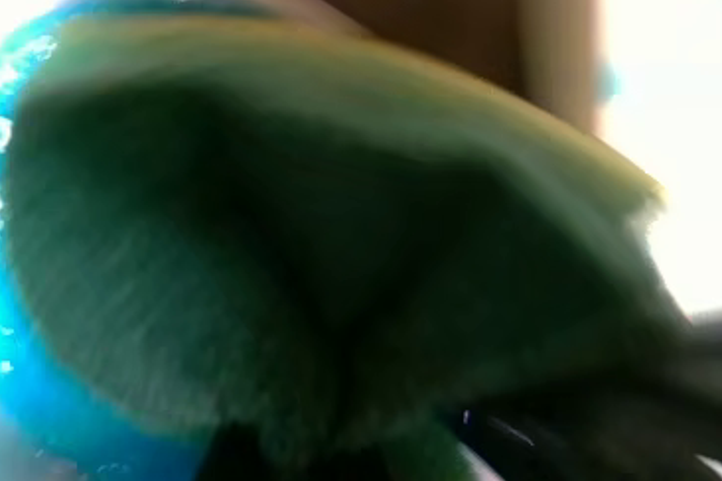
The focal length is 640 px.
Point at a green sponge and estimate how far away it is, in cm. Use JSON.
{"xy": [326, 245], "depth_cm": 9.4}
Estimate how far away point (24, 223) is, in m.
0.101
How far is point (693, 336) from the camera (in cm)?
8.3
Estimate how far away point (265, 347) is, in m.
0.091
